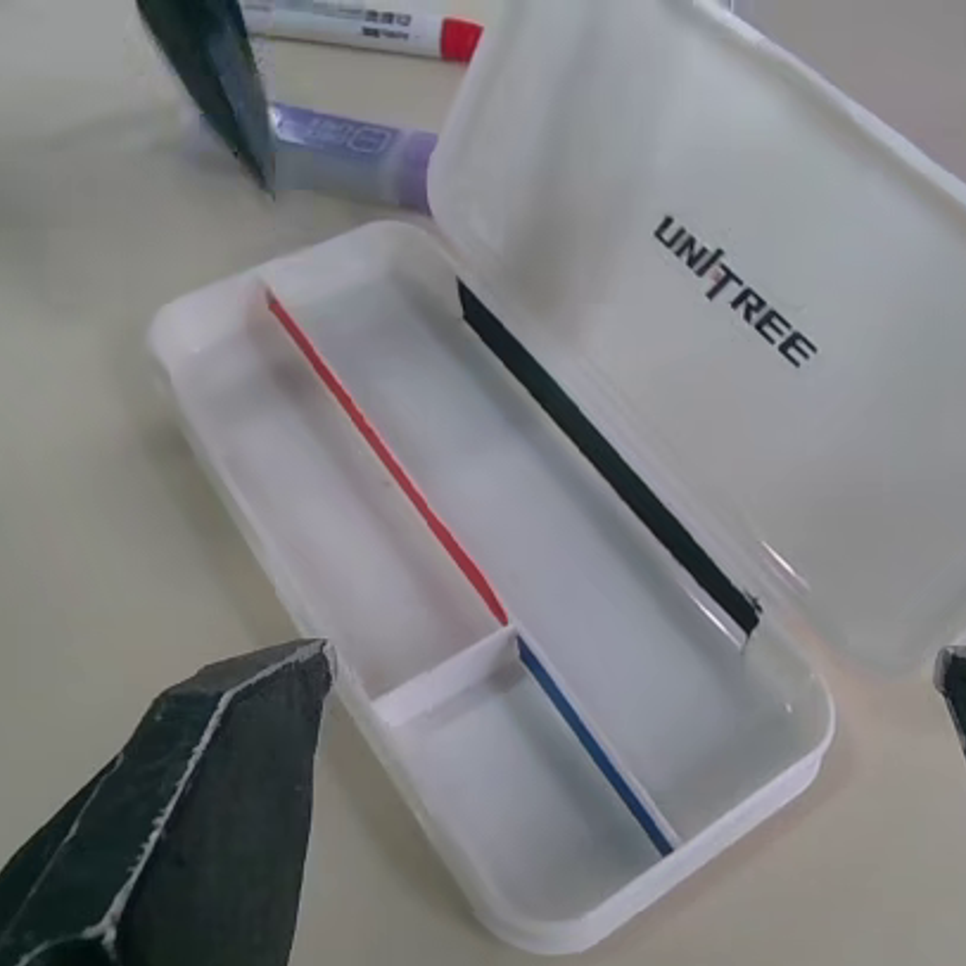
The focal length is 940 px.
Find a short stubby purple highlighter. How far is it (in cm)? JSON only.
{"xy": [347, 155], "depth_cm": 29.3}
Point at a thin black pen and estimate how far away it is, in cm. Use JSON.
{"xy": [604, 464], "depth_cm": 23.9}
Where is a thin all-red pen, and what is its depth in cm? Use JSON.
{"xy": [388, 454], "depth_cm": 23.7}
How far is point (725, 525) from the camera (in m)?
0.221
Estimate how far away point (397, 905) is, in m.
0.191
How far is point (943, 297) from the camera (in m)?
0.183
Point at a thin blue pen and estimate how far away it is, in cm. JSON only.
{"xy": [594, 748], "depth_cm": 20.4}
